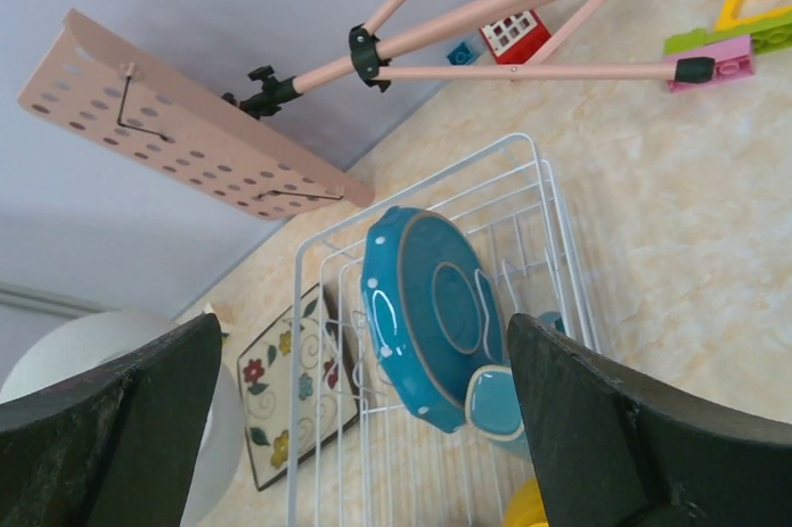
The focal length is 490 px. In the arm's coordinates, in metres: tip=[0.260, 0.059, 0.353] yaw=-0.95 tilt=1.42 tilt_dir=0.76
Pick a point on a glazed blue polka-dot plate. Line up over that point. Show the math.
Glazed blue polka-dot plate: at (435, 321)
Spot straight below the gripper: (674, 441)
Gap right in the picture ~ -0.108 m
Gap up in the picture ~ 0.083 m
Picture right, in the arm's axes = (cos(yaw), sin(yaw)) = (cos(-0.95), sin(-0.95)) = (0.582, -0.813)
Picture up, in the arm's axes = (-sin(yaw), cos(yaw)) = (0.813, 0.582)
Move = gap right * picture right + gap up * picture up = -0.108 * (0.582, -0.813) + 0.083 * (0.813, 0.582) = (0.005, 0.136) m
New position = tip + move = (0.260, 0.059) + (0.005, 0.136) = (0.265, 0.195) m
Length of the move = sqrt(0.005**2 + 0.136**2) = 0.136 m
Lined up before the move (within 0.02 m)? 0.136 >= 0.02, so no
